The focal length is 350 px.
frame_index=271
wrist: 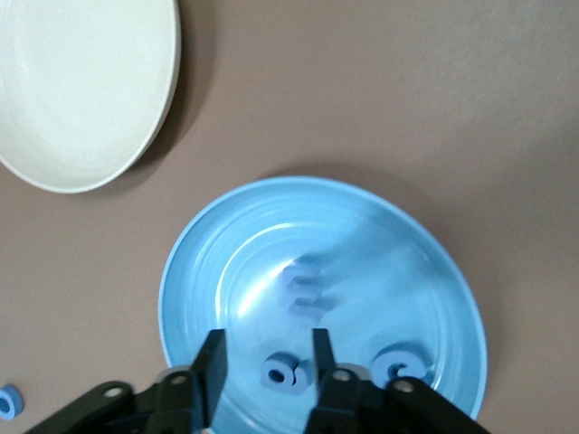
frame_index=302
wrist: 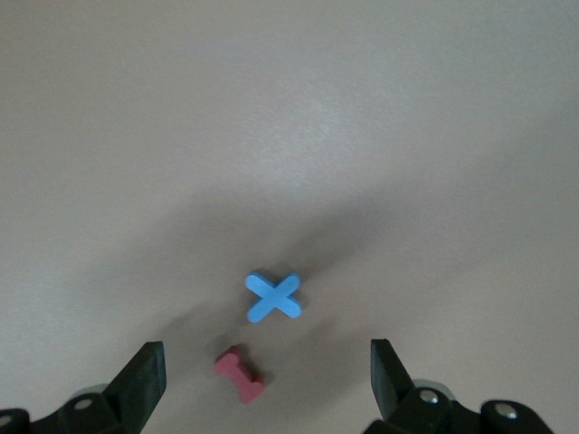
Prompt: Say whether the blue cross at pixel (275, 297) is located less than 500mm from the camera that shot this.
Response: Yes.

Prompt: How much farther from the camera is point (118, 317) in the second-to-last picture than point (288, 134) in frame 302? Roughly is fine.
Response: 79mm.

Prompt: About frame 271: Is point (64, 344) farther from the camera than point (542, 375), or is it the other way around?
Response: Point (64, 344).

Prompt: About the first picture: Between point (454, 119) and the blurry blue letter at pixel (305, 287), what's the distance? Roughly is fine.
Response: Around 126mm.

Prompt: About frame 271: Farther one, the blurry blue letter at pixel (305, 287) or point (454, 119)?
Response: The blurry blue letter at pixel (305, 287).

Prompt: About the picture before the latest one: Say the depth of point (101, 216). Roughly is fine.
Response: Around 272mm.

